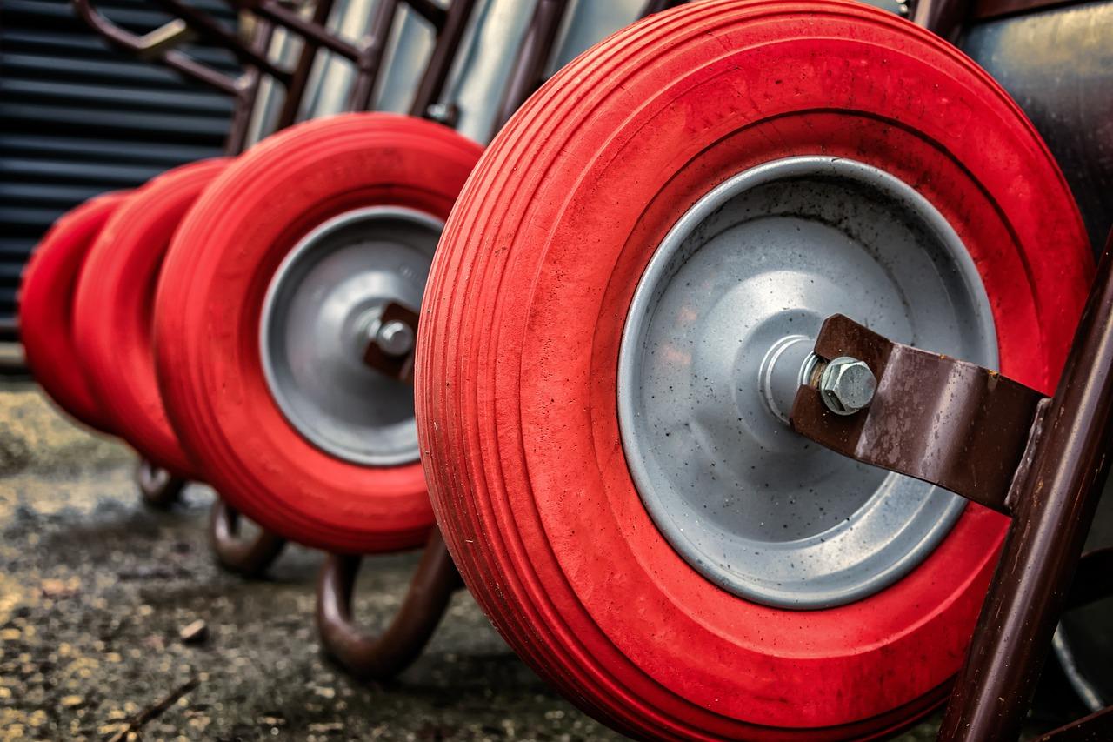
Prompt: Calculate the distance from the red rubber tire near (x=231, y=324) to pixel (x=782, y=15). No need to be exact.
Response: Straight line: 57 centimeters.

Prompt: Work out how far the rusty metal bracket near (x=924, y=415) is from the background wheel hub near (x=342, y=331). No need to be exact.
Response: Looks like 59 centimeters.

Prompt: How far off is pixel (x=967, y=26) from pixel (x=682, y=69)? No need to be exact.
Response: The distance is about 38 centimeters.

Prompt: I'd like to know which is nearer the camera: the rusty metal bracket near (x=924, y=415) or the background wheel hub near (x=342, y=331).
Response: The rusty metal bracket, I think.

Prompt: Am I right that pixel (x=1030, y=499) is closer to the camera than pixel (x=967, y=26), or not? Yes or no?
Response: Yes.

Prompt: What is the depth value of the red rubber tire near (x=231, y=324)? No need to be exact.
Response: Its depth is about 129 centimeters.

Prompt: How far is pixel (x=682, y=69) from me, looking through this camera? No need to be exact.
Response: I'd estimate 90 centimeters.

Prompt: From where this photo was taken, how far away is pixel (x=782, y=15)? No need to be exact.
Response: 92 centimeters or so.

